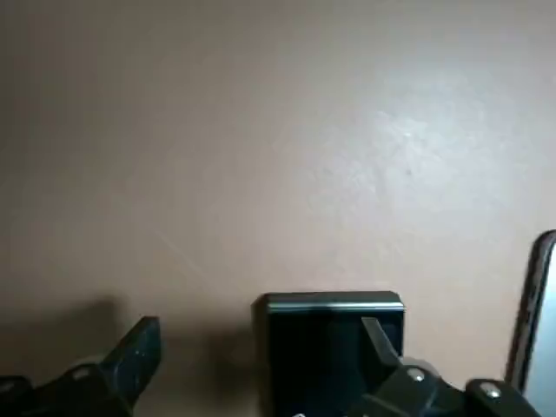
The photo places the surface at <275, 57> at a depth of 17.4 cm.
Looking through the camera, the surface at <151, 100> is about 17.9 cm away.
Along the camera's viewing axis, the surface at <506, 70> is 17.0 cm out.
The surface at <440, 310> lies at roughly 19.2 cm from the camera.
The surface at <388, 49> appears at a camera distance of 17.1 cm.
